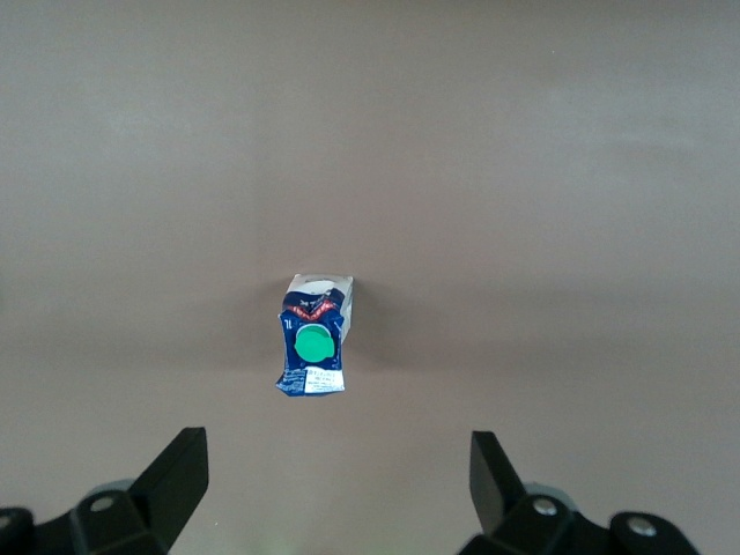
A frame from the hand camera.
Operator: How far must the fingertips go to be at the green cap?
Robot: approx 235 millimetres
